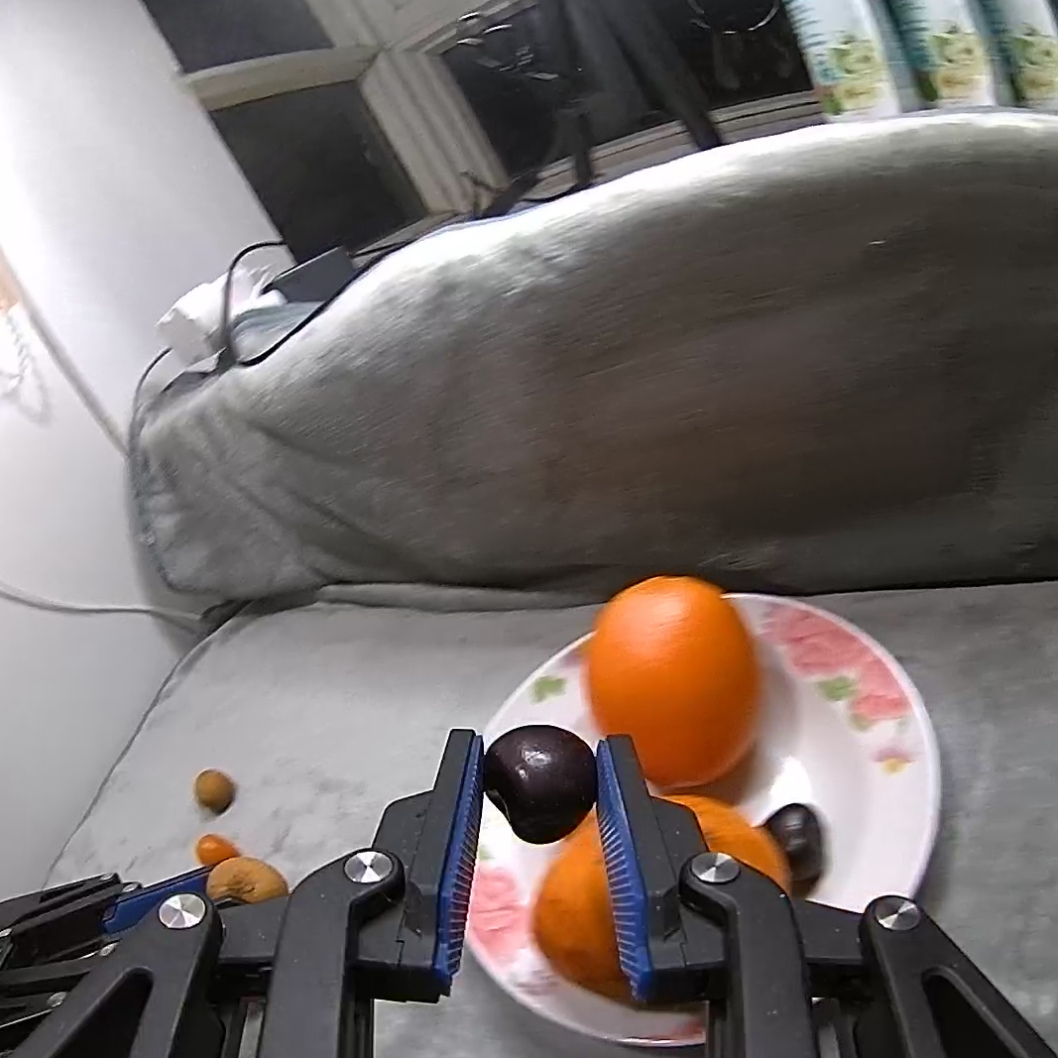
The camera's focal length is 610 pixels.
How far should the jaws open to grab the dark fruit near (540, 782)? Close to 2.2 cm.
